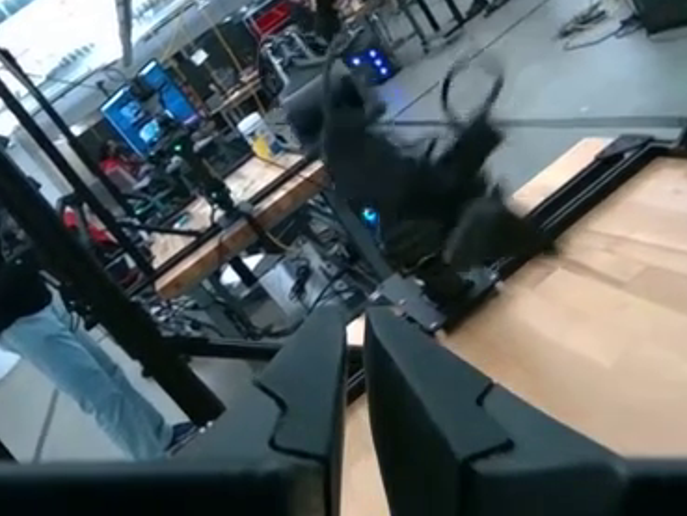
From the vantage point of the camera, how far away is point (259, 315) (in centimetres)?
299.7

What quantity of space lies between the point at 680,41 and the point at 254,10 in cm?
338.7

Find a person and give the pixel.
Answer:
[15,302]

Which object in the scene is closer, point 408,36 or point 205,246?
point 205,246

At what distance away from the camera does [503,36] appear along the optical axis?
17.840 feet

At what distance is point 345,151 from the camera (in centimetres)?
50.2

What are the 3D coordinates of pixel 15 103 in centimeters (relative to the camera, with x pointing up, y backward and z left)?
(50.6, -187.5, 107.4)

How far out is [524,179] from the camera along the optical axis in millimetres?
3093

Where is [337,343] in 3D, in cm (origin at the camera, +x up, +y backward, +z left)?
(-1.2, -8.8, 0.1)

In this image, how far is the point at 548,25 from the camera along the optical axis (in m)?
4.97

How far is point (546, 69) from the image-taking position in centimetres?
416.5

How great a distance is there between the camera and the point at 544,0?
5526mm

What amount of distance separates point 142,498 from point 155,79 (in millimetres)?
3528

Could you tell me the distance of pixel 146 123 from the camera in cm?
350.9

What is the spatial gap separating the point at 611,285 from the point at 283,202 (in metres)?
1.43

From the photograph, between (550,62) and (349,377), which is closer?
(349,377)

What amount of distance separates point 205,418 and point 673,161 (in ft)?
2.40

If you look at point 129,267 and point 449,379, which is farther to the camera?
point 129,267
